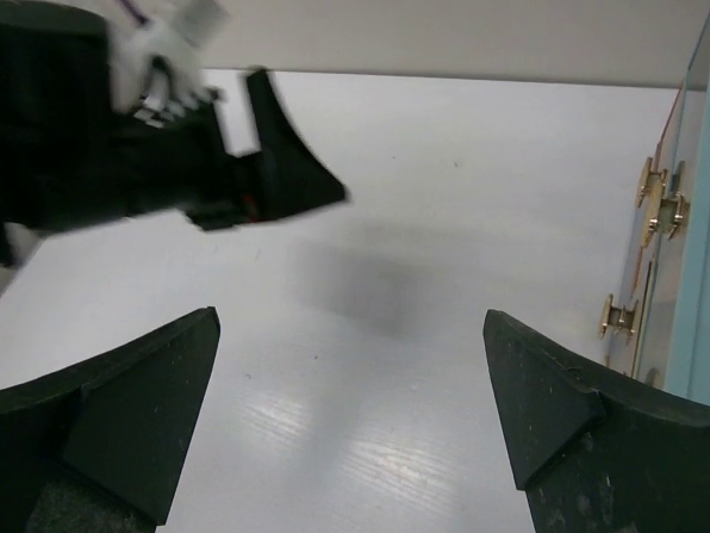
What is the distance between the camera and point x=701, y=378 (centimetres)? Maybe 18.3cm.
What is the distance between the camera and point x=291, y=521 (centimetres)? Maybe 42.2cm.
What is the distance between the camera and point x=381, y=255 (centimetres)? Maybe 52.8cm.
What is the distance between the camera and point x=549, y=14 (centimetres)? Maybe 51.0cm.
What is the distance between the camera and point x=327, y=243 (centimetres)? Maybe 55.8cm.
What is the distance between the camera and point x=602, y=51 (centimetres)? Maybe 52.3cm.
